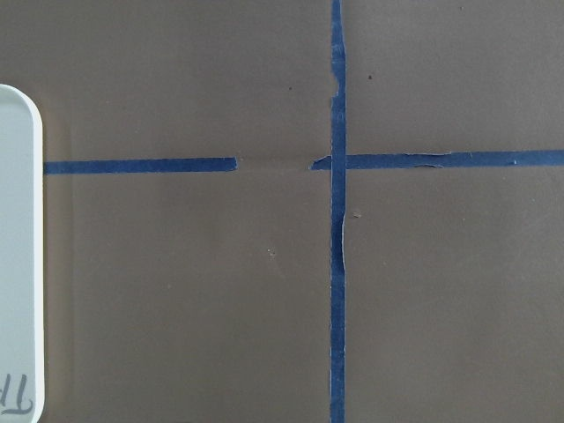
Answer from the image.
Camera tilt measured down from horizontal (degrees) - 82°
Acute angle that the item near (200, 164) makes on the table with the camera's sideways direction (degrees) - 0°
